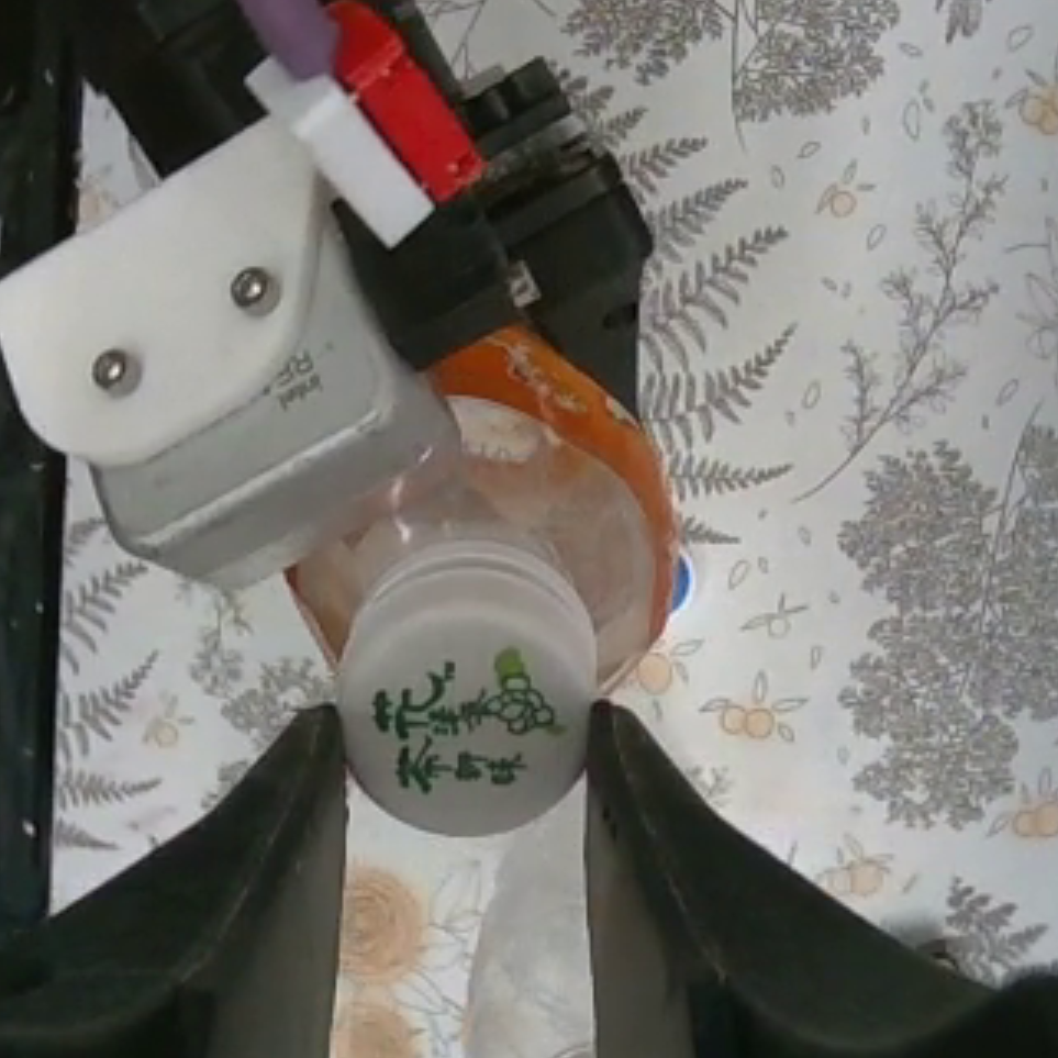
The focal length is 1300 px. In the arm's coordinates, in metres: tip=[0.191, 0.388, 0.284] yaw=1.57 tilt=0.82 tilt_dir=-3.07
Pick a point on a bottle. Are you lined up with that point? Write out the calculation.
Bottle: at (505, 588)
Spot straight below the gripper: (470, 737)
Gap right in the picture ≈ 0.004 m
Gap up in the picture ≈ 0.017 m
Picture right, in the arm's axes = (cos(yaw), sin(yaw)) = (cos(1.57), sin(1.57)) = (0.001, 1.000)
Picture up, in the arm's axes = (-sin(yaw), cos(yaw)) = (-1.000, 0.001)
Move = gap right * picture right + gap up * picture up = 0.004 * (0.001, 1.000) + 0.017 * (-1.000, 0.001) = (-0.017, 0.004) m
Goal = tip + move = (0.191, 0.388) + (-0.017, 0.004) = (0.174, 0.392) m
Distance to move = sqrt((-0.017)^2 + 0.004^2) = 0.017 m
Lined up (within 0.02 m)? 0.017 < 0.02, so yes
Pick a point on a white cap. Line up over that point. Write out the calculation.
White cap: at (469, 664)
Spot straight below the gripper: (470, 737)
Gap right in the picture ≈ 0.000 m
Gap up in the picture ≈ 0.009 m
Picture right, in the arm's axes = (cos(yaw), sin(yaw)) = (cos(1.57), sin(1.57)) = (0.001, 1.000)
Picture up, in the arm's axes = (-sin(yaw), cos(yaw)) = (-1.000, 0.001)
Move = gap right * picture right + gap up * picture up = 0.000 * (0.001, 1.000) + 0.009 * (-1.000, 0.001) = (-0.009, 0.000) m
Goal = tip + move = (0.191, 0.388) + (-0.009, 0.000) = (0.182, 0.388) m
Distance to move = sqrt((-0.009)^2 + 0.000^2) = 0.009 m
Lined up to begin with (within 0.02 m)? 0.009 < 0.02, so yes
